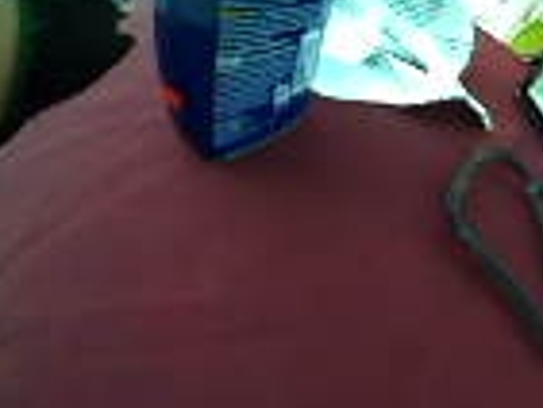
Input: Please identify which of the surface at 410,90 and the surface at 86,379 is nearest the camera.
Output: The surface at 86,379.
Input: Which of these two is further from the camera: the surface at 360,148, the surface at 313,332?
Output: The surface at 360,148.
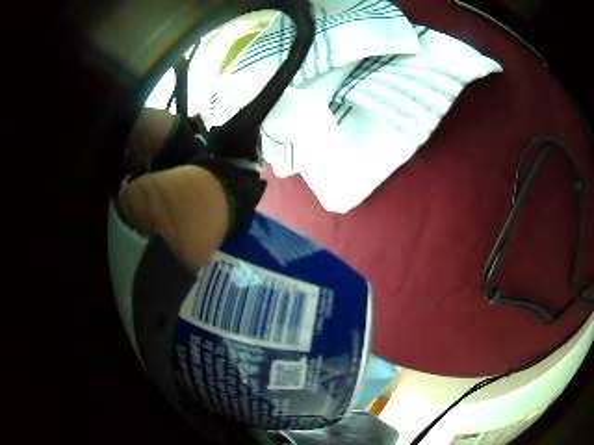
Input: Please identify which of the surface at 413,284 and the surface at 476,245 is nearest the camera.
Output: The surface at 476,245.
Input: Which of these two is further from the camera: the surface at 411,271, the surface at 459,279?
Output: The surface at 411,271.
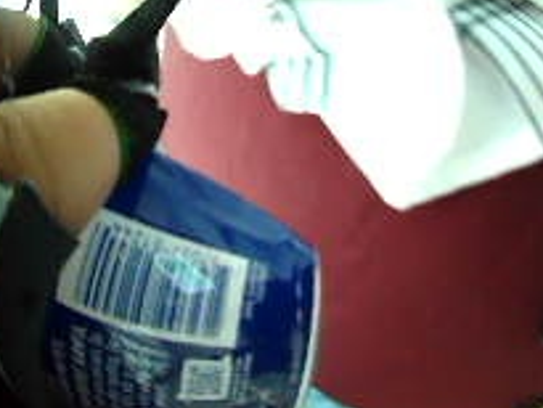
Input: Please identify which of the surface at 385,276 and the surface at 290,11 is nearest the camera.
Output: The surface at 290,11.
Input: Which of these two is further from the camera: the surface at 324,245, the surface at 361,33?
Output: The surface at 324,245.
